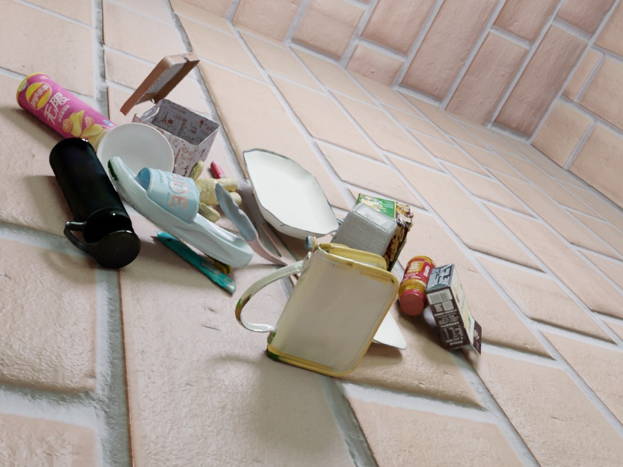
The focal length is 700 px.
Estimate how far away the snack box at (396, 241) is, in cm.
128.1
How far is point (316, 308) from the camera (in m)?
0.845
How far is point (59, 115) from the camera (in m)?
1.147
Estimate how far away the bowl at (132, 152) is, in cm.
111.9
